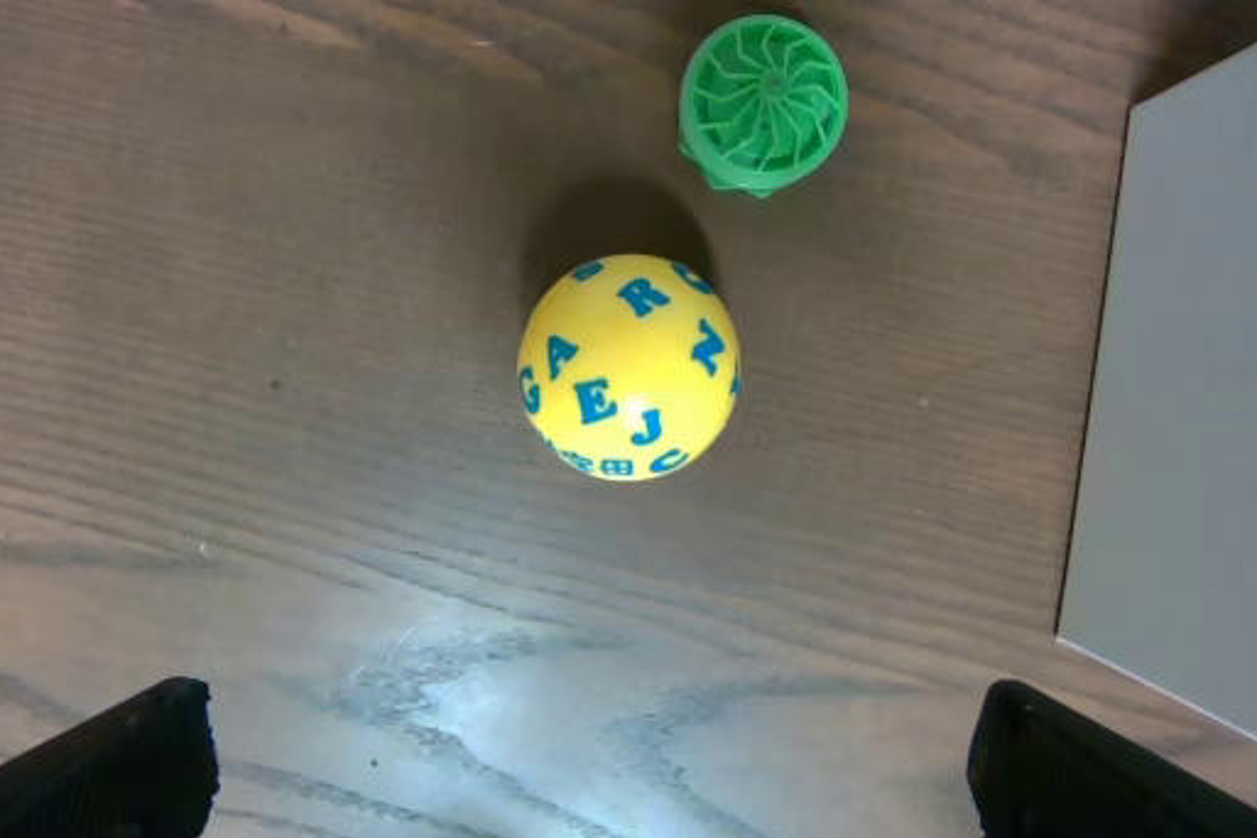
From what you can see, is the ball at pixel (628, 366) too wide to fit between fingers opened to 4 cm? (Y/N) Y
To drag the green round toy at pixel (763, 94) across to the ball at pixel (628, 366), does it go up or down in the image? down
